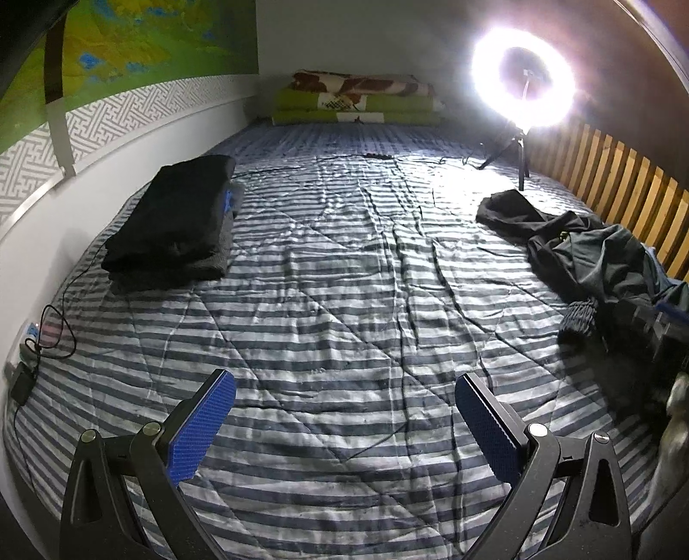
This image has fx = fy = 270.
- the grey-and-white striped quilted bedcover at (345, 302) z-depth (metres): 0.330
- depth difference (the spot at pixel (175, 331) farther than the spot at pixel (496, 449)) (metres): 0.232
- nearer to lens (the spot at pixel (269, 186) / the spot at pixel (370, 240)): spot at pixel (370, 240)
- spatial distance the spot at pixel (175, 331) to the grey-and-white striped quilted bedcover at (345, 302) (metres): 0.233
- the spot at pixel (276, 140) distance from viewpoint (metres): 1.024
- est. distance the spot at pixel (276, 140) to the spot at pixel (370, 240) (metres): 0.916
